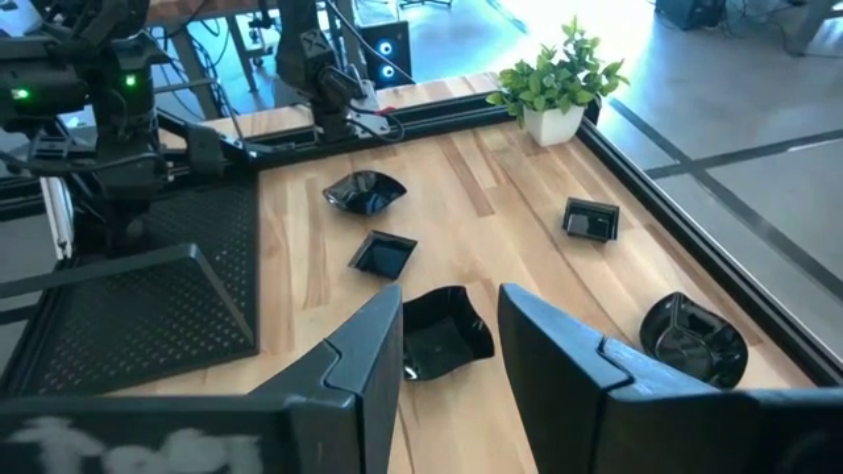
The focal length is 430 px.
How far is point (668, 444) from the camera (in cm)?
4.6
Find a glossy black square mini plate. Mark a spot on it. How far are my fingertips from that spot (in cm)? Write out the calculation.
Where the fingertips would meet: at (461, 307), depth ≈ 10.9 cm
Glossy black square mini plate: at (382, 256), depth ≈ 50.1 cm
Forward = object depth − fingertip depth = 50.1 − 10.9 = 39.2 cm
Right of the fingertips ≈ -5.3 cm
Down from the fingertips ≈ 0.7 cm
Total distance = √(forward² + right² + down²) = √(39.2² + (-5.3)² + 0.7²) = 39.6 cm
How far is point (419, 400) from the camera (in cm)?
38.6
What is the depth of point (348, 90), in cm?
60.4
